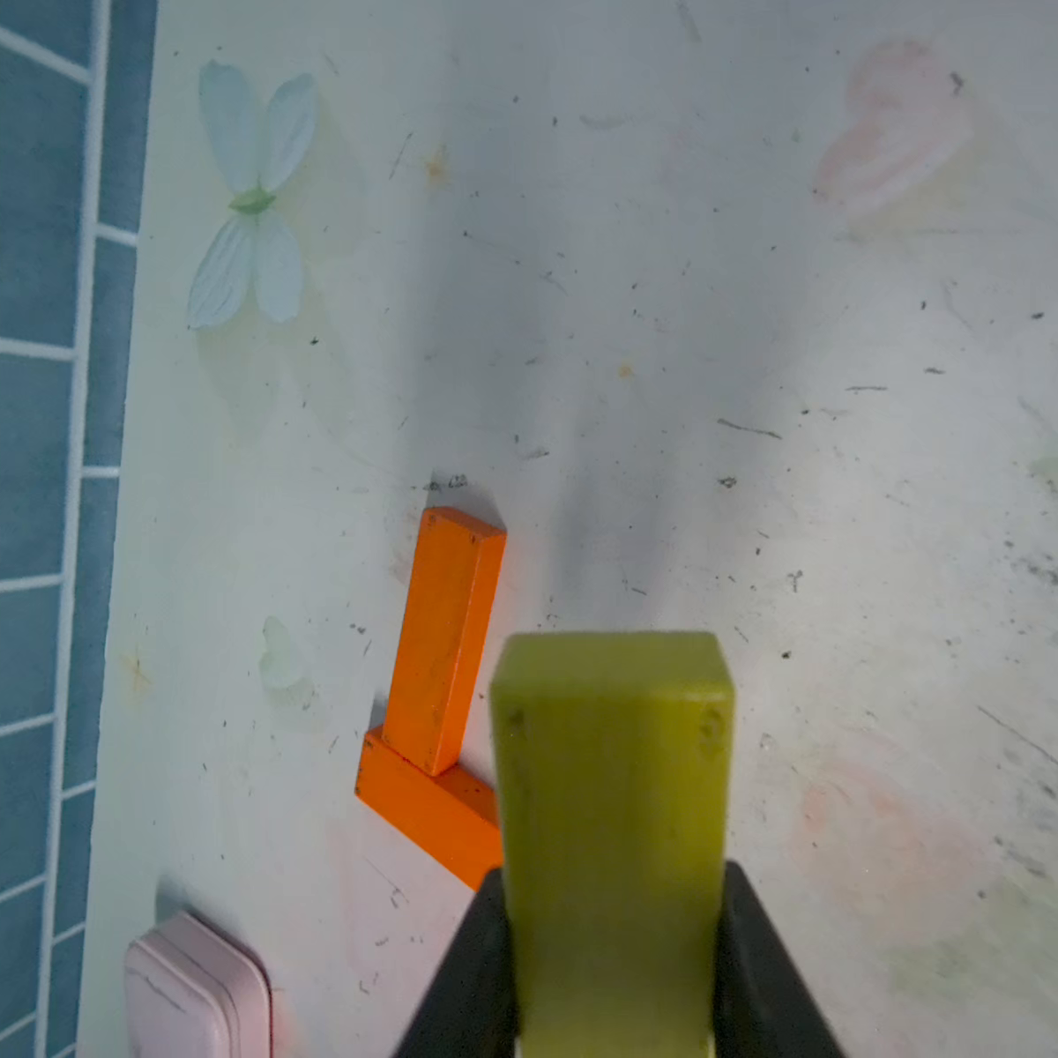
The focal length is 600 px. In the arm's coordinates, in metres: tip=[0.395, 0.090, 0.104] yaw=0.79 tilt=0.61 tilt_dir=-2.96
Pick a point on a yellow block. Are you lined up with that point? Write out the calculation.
Yellow block: pixel (614, 711)
Where the gripper would land if lowered straight down: (605, 888)
Gap right in the image ~ 0.011 m
Gap up in the image ~ 0.035 m
Image right, in the arm's axes = (cos(yaw), sin(yaw)) = (cos(0.79), sin(0.79)) = (0.704, 0.710)
Image up, in the arm's axes = (-sin(yaw), cos(yaw)) = (-0.710, 0.704)
Move = gap right * image right + gap up * image up = 0.011 * (0.704, 0.710) + 0.035 * (-0.710, 0.704) = (-0.017, 0.032) m
Goal = tip + move = (0.395, 0.090) + (-0.017, 0.032) = (0.378, 0.122) m
Length of the move = sqrt((-0.017)**2 + 0.032**2) = 0.036 m
Lined up (within 0.02 m)? 0.036 >= 0.02, so no
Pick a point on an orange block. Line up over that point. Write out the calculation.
Orange block: pixel (443, 809)
Where the gripper would land if lowered straight down: (605, 888)
Gap right in the image ~ -0.112 m
Gap up in the image ~ -0.057 m (as if seen from straight overhead; perspective puts the point's pixel above the landing spot)
Image right, in the arm's axes = (cos(yaw), sin(yaw)) = (cos(0.79), sin(0.79)) = (0.704, 0.710)
Image up, in the arm's axes = (-sin(yaw), cos(yaw)) = (-0.710, 0.704)
Move = gap right * image right + gap up * image up = -0.112 * (0.704, 0.710) + (-0.057) * (-0.710, 0.704) = (-0.038, -0.120) m
Goal = tip + move = (0.395, 0.090) + (-0.038, -0.120) = (0.357, -0.030) m
Length of the move = sqrt((-0.038)**2 + (-0.120)**2) = 0.126 m
Lined up before moving (within 0.02 m)? 0.126 >= 0.02, so no
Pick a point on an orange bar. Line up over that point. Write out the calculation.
Orange bar: pixel (461, 545)
Where the gripper would land if lowered straight down: (605, 888)
Gap right in the image ~ -0.101 m
Gap up in the image ~ 0.037 m
Image right, in the arm's axes = (cos(yaw), sin(yaw)) = (cos(0.79), sin(0.79)) = (0.704, 0.710)
Image up, in the arm's axes = (-sin(yaw), cos(yaw)) = (-0.710, 0.704)
Move = gap right * image right + gap up * image up = -0.101 * (0.704, 0.710) + 0.037 * (-0.710, 0.704) = (-0.097, -0.046) m
Goal = tip + move = (0.395, 0.090) + (-0.097, -0.046) = (0.298, 0.044) m
Length of the move = sqrt((-0.097)**2 + (-0.046)**2) = 0.107 m
Lined up before moving (within 0.02 m)? 0.107 >= 0.02, so no
